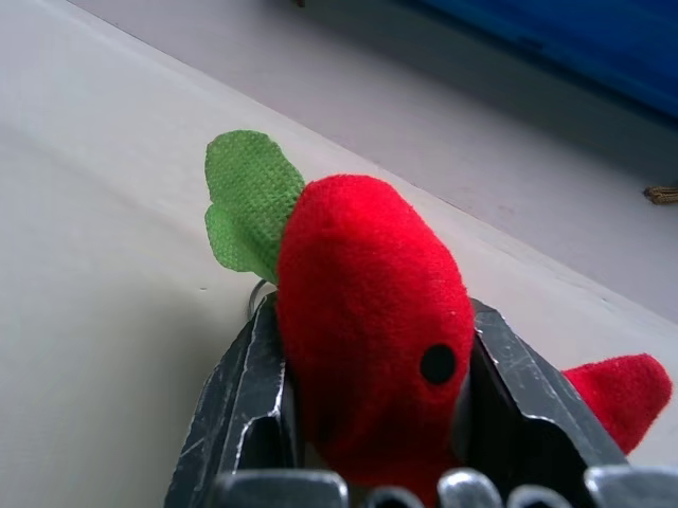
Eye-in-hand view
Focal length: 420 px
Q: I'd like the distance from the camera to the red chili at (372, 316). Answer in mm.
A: 60
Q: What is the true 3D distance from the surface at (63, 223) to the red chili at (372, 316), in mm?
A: 97
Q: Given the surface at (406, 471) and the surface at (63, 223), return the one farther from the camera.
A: surface at (63, 223)
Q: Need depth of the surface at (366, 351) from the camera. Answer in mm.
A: 60
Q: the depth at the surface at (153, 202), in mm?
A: 121
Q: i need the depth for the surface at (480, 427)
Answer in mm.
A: 67
